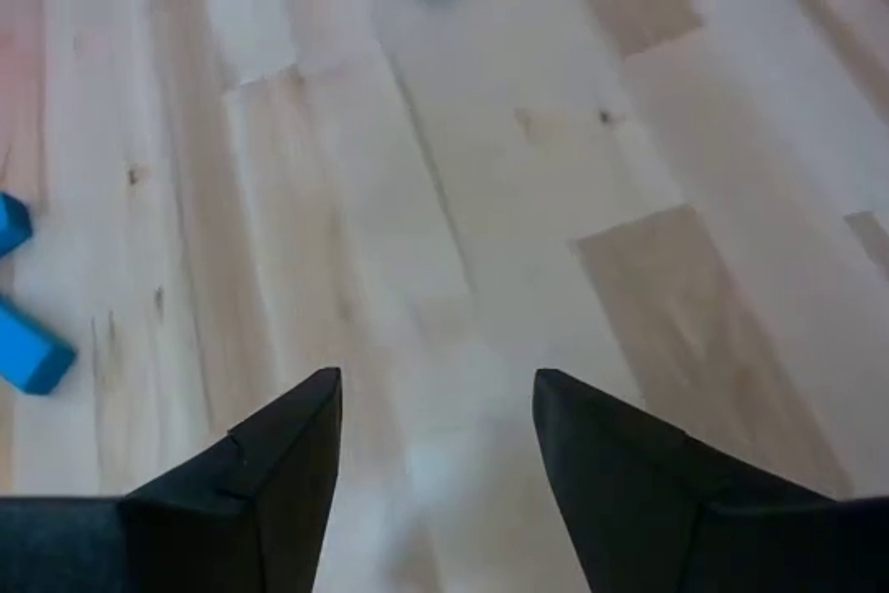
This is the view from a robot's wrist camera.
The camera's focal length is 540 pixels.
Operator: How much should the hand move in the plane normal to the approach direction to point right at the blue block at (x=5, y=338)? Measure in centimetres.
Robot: Left: 19.1 centimetres, down: 4.5 centimetres.
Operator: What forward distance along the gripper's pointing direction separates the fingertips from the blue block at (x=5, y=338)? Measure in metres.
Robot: About 0.128 metres.
